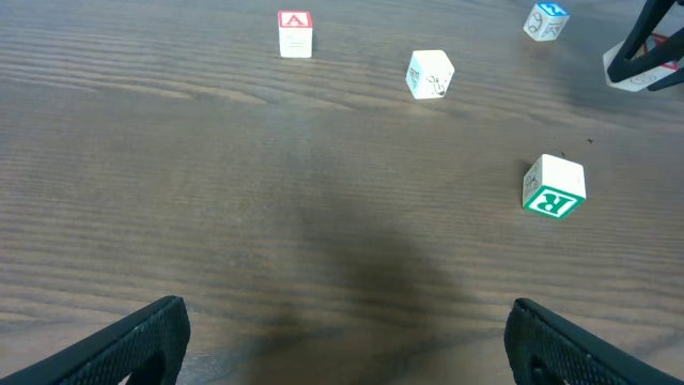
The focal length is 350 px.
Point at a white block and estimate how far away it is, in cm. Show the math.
Location: (295, 22)
Endpoints: (279, 34), (312, 34)
Size in pixels = 312 - 279 = 33 px
True size ≈ 3.0 cm
Distance = focal length · true size / size in pixels = 350 · 3.0 / 33 = 31.8 cm
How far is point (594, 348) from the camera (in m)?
0.066
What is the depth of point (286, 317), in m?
0.194
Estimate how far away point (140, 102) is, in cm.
27.9
